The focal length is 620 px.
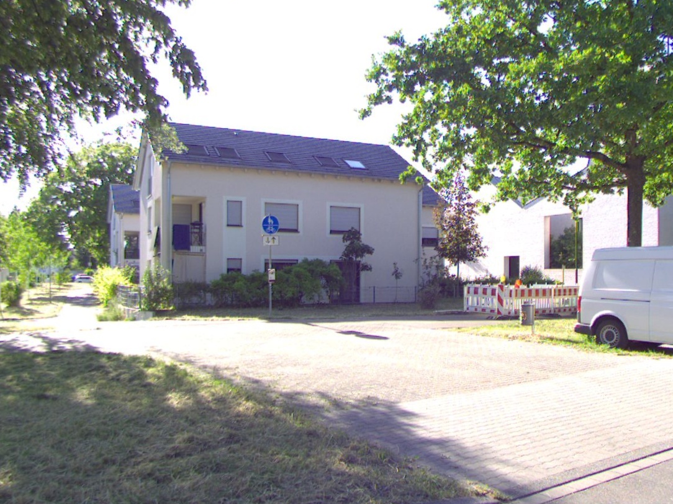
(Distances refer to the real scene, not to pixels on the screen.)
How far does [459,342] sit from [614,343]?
3.14 metres

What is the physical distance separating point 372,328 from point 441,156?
22.9 feet

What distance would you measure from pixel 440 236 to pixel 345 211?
29.6ft

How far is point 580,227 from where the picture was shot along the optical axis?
5064cm

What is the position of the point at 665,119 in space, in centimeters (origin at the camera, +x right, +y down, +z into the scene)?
(1077, -418, 1986)

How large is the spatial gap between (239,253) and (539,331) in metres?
19.9

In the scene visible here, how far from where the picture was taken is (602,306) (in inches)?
499

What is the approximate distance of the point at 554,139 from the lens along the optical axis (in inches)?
730

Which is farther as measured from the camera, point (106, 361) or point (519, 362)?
point (519, 362)

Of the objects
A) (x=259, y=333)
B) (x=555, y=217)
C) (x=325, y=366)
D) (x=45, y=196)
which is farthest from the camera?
(x=45, y=196)

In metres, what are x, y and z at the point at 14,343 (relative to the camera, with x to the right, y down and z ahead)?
(-6.24, 1.73, 12.17)

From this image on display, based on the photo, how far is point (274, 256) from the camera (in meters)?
32.4

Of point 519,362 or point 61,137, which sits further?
point 61,137

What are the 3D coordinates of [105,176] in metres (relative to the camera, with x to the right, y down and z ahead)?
(-25.26, -7.93, 68.96)

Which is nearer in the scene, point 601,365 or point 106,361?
point 106,361

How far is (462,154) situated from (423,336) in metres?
9.08

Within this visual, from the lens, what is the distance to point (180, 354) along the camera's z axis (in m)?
10.8

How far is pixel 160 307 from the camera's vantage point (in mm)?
27819

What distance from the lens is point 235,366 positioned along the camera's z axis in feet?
31.7

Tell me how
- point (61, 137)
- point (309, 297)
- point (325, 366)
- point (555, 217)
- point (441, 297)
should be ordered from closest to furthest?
1. point (325, 366)
2. point (61, 137)
3. point (309, 297)
4. point (441, 297)
5. point (555, 217)

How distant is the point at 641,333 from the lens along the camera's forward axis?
11.9 m

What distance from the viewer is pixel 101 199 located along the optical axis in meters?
66.1

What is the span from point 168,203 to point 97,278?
16.1m
